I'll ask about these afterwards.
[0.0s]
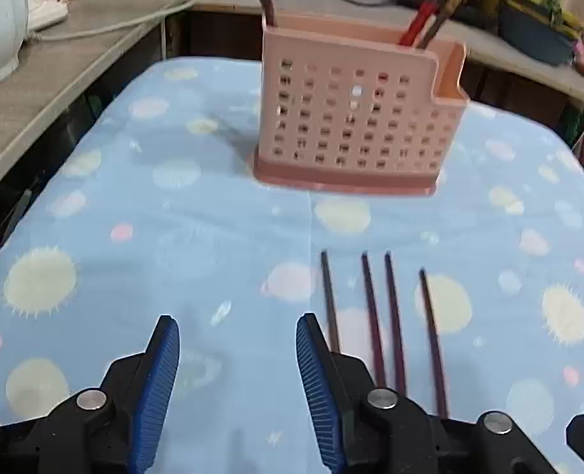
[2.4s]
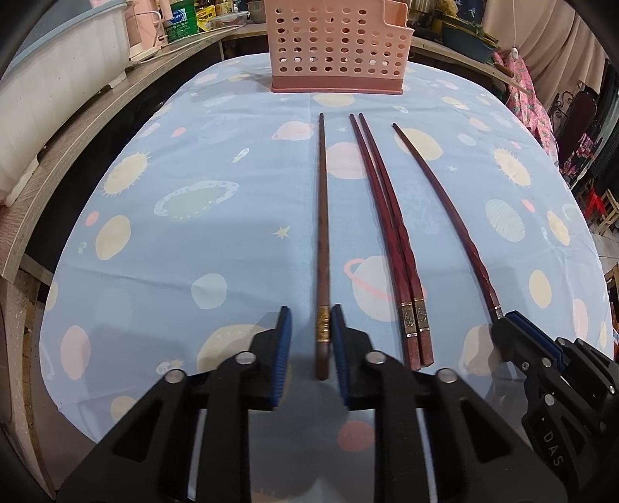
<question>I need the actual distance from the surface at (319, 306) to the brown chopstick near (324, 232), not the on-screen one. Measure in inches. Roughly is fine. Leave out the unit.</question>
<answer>2</answer>
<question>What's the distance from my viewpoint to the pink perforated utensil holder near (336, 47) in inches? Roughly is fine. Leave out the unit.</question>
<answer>8</answer>
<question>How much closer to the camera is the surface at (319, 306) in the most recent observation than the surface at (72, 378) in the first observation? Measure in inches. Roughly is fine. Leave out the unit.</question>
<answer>3</answer>
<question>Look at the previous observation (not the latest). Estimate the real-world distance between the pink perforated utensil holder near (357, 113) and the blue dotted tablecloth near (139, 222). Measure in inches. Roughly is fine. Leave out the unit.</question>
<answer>8</answer>
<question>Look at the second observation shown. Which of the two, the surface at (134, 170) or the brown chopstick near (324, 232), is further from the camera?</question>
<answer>surface at (134, 170)</answer>
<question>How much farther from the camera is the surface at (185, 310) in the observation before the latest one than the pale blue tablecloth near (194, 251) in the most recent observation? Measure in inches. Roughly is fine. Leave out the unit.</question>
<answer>5</answer>
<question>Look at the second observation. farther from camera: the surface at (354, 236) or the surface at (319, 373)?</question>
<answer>surface at (354, 236)</answer>
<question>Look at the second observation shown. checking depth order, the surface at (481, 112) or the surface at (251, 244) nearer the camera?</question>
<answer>surface at (251, 244)</answer>
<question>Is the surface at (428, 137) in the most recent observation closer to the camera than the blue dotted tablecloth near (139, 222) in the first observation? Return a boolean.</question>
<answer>true</answer>
